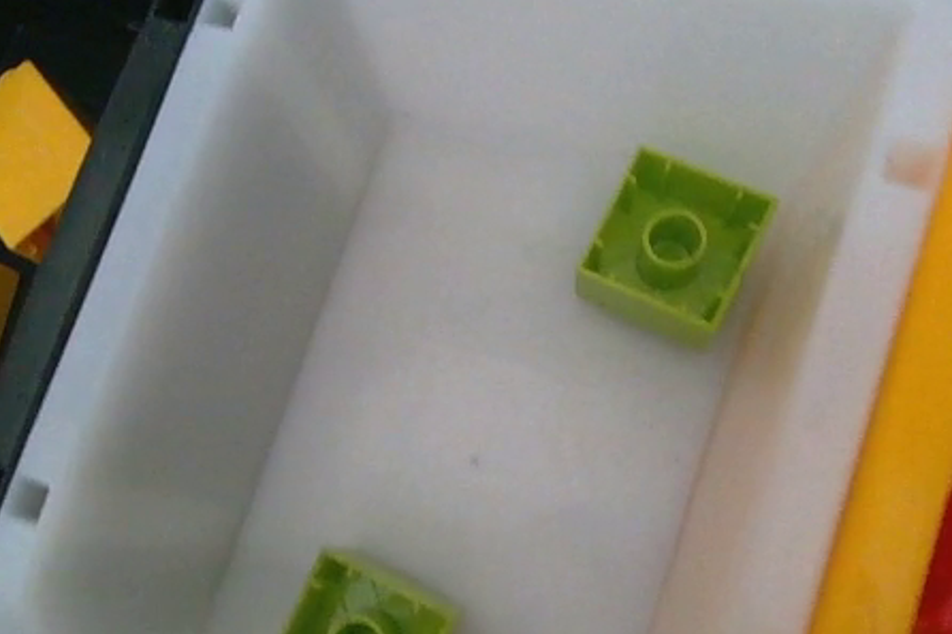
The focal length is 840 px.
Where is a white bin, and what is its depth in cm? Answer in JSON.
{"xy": [336, 344], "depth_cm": 21.1}
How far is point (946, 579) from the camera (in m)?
0.121
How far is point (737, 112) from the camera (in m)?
0.156
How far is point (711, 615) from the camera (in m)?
0.119
